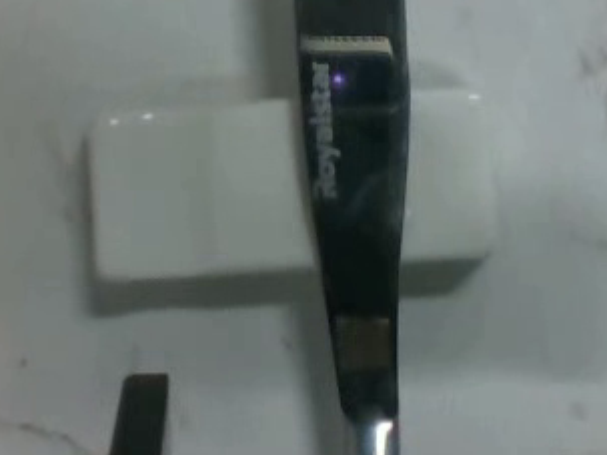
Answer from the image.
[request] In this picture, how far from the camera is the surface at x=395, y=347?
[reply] From the lens, the surface at x=395, y=347 is about 20.7 centimeters away.
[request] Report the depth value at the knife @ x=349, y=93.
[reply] In camera coordinates, the knife @ x=349, y=93 has a depth of 19.9 centimeters.
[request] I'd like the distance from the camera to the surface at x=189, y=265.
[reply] Relative to the camera, the surface at x=189, y=265 sits at a depth of 20.5 centimeters.
